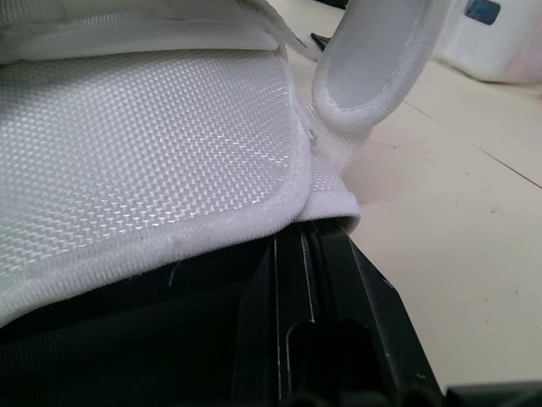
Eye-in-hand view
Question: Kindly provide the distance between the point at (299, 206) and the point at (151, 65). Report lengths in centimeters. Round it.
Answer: 5

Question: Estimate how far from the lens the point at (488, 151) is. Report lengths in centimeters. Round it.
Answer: 21

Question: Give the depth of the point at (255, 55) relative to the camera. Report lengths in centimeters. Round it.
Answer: 10

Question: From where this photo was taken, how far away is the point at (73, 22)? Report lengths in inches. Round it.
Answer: 3

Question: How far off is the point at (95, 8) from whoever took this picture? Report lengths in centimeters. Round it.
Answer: 8

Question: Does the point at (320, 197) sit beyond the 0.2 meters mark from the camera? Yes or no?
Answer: No.

